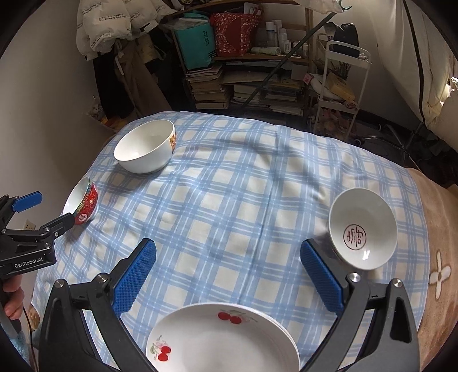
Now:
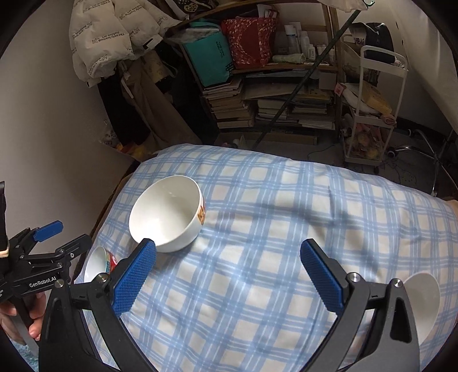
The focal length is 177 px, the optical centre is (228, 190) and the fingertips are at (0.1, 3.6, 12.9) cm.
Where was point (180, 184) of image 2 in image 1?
[158, 126]
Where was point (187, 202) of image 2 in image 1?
[162, 138]
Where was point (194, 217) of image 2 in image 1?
[166, 140]
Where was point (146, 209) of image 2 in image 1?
[128, 146]
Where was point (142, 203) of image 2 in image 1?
[125, 143]
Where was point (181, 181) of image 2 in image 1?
[160, 123]
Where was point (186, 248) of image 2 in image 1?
[157, 172]
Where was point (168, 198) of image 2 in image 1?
[147, 138]
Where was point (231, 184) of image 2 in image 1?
[198, 129]
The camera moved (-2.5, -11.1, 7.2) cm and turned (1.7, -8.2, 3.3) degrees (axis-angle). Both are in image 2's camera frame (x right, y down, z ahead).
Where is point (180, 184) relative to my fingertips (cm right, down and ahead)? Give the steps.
Match in image 1: (158, 126)
Lens distortion: too large to triangulate
Depth ≈ 29.8 cm
Right of the camera ≈ -8.3 cm
Down from the camera ≈ -0.9 cm
Offset = (right, down, depth) − fingertips = (-8.3, -0.9, 29.8) − (0.1, 3.6, 12.9) = (-8.4, -4.5, 16.9) cm
If I closed now, would that point be between the fingertips? no
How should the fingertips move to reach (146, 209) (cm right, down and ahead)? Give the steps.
Match in image 1: (128, 146)
Lens distortion: too large to triangulate
Depth ≈ 29.6 cm
Right of the camera ≈ -15.0 cm
Down from the camera ≈ 3.6 cm
Offset = (right, down, depth) − fingertips = (-15.0, 3.6, 29.6) − (0.1, 3.6, 12.9) = (-15.1, 0.0, 16.7) cm
If I closed now, would that point be between the fingertips? no
